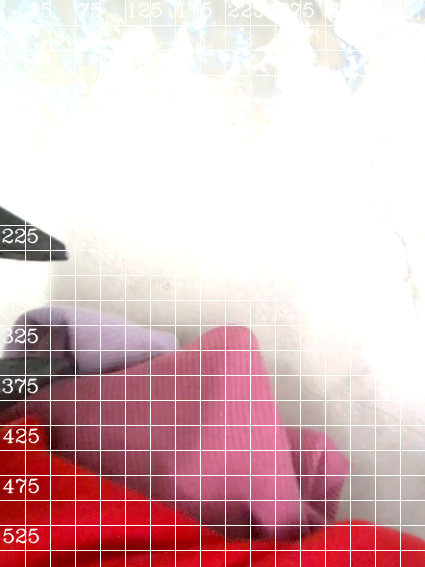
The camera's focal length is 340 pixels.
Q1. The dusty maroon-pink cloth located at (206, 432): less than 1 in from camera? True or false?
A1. False

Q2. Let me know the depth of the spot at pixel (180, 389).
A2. 3.7 in

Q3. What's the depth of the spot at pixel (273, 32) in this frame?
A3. 6.2 in

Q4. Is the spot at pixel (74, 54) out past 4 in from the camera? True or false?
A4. True

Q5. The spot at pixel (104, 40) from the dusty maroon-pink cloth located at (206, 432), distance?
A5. 6.1 in

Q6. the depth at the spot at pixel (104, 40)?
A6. 5.8 in

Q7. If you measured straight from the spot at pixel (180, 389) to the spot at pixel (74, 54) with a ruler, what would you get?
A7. 5.4 in

